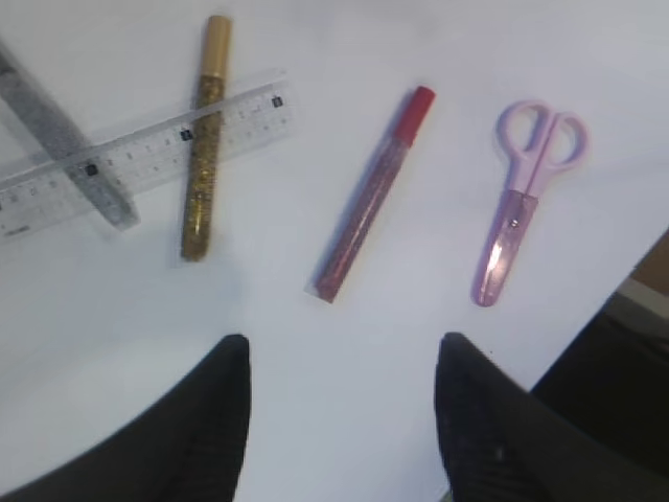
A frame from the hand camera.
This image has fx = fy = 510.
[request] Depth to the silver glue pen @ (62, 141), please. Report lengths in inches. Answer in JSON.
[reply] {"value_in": 10.5}
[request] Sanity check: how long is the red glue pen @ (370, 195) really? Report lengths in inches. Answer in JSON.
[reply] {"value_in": 5.1}
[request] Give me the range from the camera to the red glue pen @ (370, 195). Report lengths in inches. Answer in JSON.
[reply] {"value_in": 11.1}
